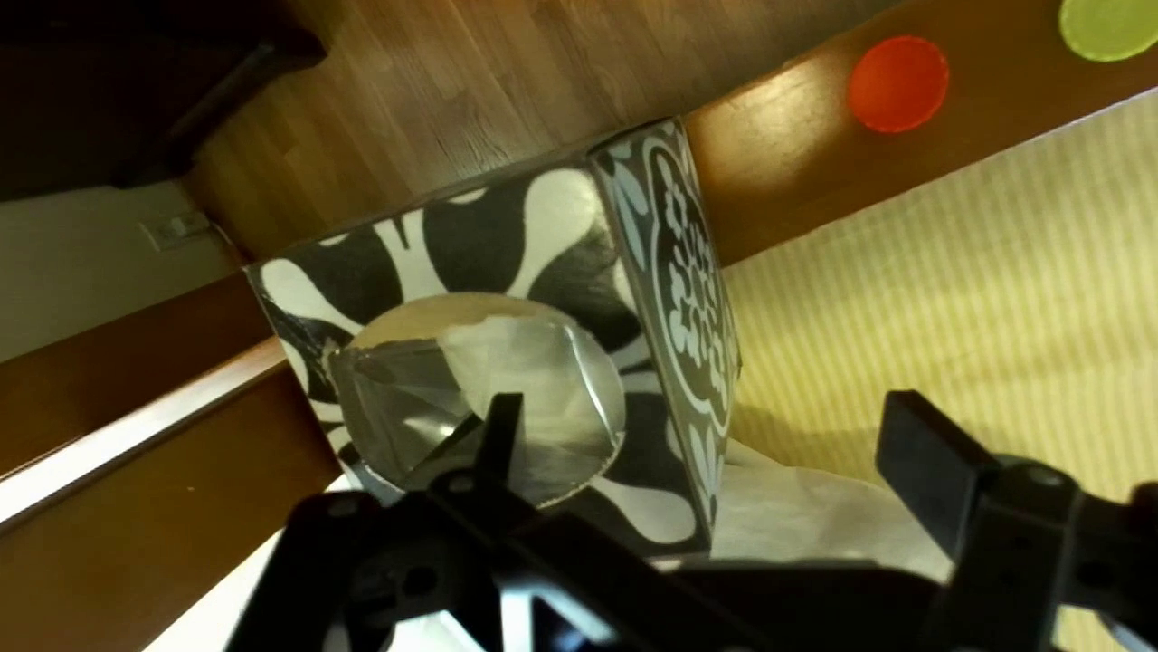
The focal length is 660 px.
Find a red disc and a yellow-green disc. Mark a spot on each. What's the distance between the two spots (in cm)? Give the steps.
Red disc: pixel (898, 84), depth ~ 23.4 cm
Yellow-green disc: pixel (1111, 37), depth ~ 21.2 cm
Gap in the image plane ~ 5.8 cm
Depth gap = 23.4 - 21.2 = 2.2 cm
Straight-line distance = sqrt(gap in the image plane**2 + depth gap**2) = sqrt(5.8**2 + 2.2**2) = 6.2 cm
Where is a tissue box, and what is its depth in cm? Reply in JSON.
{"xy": [573, 234], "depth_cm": 15.5}
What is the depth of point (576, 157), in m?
0.15
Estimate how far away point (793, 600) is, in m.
0.09
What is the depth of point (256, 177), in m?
1.46
